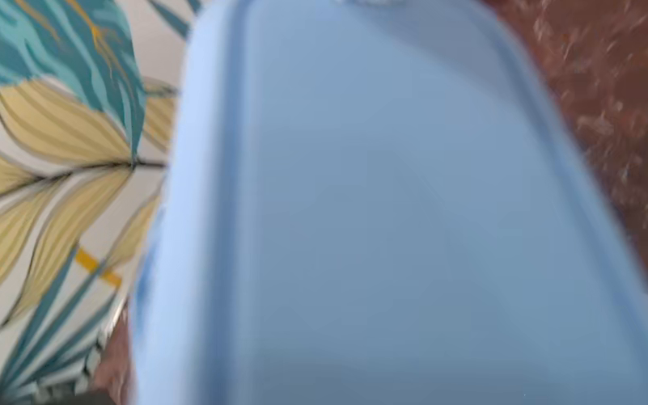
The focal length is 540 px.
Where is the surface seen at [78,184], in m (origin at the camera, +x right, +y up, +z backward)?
(-0.280, 0.019, -0.591)

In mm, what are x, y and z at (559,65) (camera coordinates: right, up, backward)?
(158, 89, -391)

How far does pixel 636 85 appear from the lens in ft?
1.188

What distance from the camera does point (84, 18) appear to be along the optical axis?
21.09 inches

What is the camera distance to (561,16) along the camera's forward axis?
1.309 feet

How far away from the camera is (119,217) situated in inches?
25.27

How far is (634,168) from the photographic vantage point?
0.351 metres

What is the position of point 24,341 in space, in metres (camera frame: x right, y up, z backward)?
(-0.342, -0.147, -0.599)

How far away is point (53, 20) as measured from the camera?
1.683ft

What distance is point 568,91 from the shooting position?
38.3 centimetres

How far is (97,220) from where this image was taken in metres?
0.622

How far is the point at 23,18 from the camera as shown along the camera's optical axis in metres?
0.490
